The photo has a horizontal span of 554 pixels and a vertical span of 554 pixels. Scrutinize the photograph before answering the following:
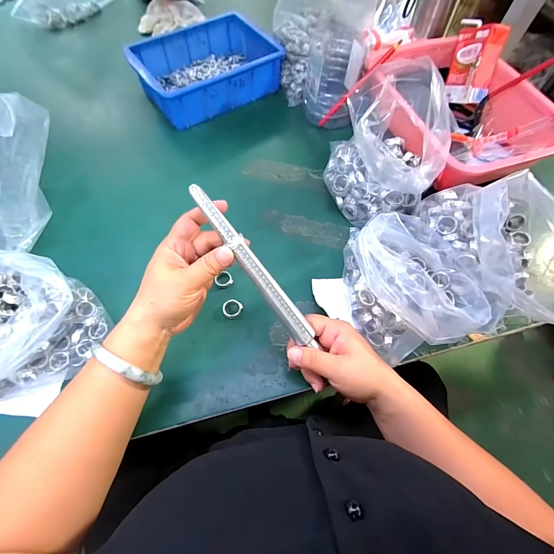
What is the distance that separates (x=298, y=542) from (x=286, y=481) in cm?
4.0

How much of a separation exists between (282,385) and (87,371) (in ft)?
0.643

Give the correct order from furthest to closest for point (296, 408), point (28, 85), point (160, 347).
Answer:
point (296, 408) > point (28, 85) > point (160, 347)

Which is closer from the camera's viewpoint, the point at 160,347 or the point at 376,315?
the point at 160,347

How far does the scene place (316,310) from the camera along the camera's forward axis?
0.382 m

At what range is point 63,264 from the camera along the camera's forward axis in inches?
16.26

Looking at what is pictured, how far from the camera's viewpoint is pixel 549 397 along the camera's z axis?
1046 mm

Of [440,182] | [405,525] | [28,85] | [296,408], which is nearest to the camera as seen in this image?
[405,525]

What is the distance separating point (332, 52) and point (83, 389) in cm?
61.9

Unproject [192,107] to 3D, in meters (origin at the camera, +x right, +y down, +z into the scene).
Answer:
(-0.142, -0.287, 0.511)

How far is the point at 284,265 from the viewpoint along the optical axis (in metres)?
0.420

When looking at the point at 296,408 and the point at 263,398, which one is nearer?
the point at 263,398

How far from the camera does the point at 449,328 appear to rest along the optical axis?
310 millimetres

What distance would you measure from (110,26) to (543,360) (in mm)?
1622

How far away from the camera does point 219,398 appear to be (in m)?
0.338

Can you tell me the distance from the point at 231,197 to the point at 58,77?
48.7 centimetres

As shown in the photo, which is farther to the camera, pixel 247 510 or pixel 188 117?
pixel 188 117

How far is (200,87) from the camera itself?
49.8 cm

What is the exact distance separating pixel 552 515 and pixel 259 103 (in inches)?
26.69

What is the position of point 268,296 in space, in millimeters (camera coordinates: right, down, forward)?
(-8, 19, 288)

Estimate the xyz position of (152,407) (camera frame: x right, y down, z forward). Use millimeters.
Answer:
(-140, 146, 340)

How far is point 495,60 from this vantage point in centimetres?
48.7

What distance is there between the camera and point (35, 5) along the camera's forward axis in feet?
2.168
